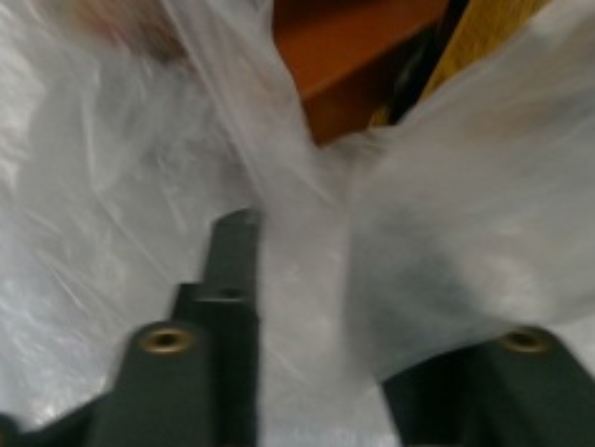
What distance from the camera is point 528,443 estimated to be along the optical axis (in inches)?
2.22

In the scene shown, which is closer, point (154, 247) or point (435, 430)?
point (435, 430)

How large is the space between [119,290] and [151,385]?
0.074 m

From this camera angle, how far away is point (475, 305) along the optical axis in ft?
0.257

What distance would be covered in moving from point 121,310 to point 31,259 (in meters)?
0.030

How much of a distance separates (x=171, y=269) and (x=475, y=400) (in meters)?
0.085

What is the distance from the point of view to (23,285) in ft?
0.438

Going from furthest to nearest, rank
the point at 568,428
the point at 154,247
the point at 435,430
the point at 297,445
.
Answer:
the point at 154,247
the point at 297,445
the point at 435,430
the point at 568,428

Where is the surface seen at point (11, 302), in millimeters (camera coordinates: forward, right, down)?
(131, -72, 20)

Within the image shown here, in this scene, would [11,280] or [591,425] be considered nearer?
[591,425]

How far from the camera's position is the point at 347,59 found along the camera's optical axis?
13.5 cm

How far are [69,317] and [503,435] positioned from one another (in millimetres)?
103

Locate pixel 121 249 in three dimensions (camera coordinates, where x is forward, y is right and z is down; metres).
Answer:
(0.139, -0.046, 0.007)

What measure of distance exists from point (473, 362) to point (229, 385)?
0.033 m

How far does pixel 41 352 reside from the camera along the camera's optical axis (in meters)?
0.124

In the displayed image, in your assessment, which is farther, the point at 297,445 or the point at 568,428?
the point at 297,445

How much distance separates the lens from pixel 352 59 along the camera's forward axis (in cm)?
13.5

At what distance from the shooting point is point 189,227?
0.143 m

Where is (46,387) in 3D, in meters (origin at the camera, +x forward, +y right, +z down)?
(0.119, -0.057, 0.037)

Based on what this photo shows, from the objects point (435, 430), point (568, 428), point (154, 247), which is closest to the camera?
point (568, 428)

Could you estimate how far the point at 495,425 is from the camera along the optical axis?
64 mm

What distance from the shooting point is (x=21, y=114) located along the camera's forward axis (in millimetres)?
157

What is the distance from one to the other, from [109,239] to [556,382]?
11.0cm
